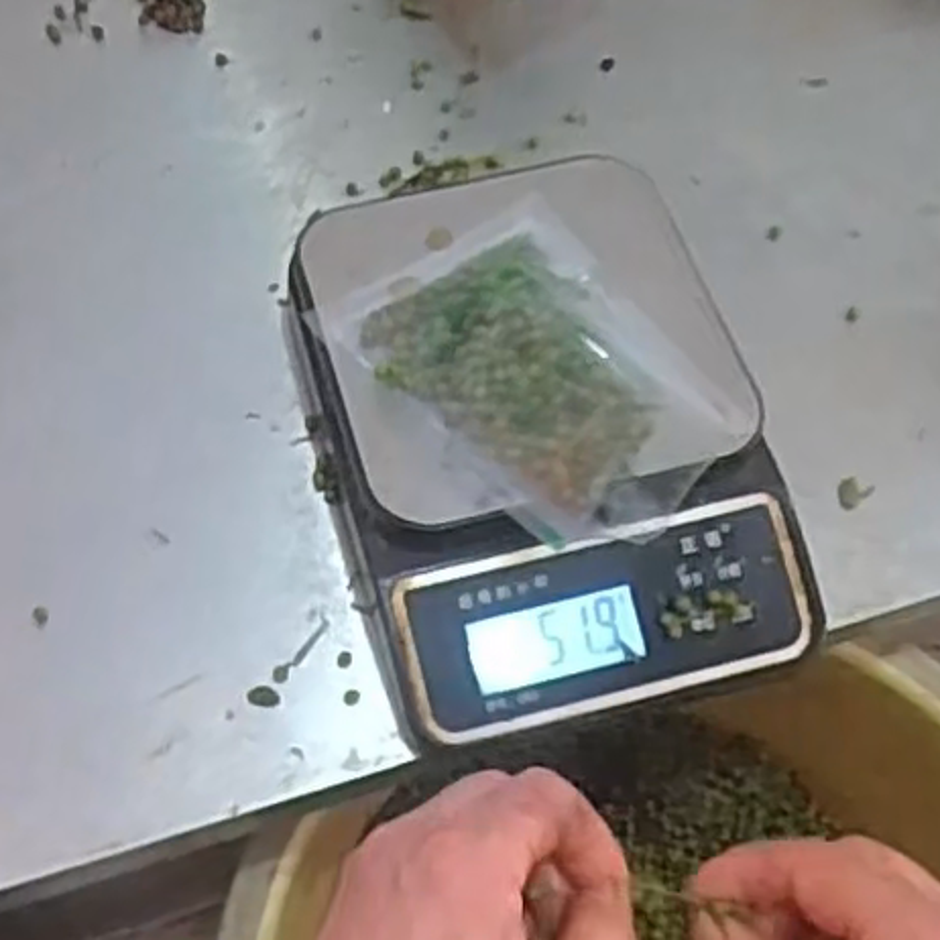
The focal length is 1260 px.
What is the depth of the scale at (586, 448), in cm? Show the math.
Opposite edges: (475, 180), (622, 707)
Real size ~ 20.3 cm
Apparent size = sqrt((622 - 475)**2 + (707 - 180)**2) = 547 px
Depth = focal length * real size / apparent size = 1260 * 20.3 / 547 = 46.8 cm
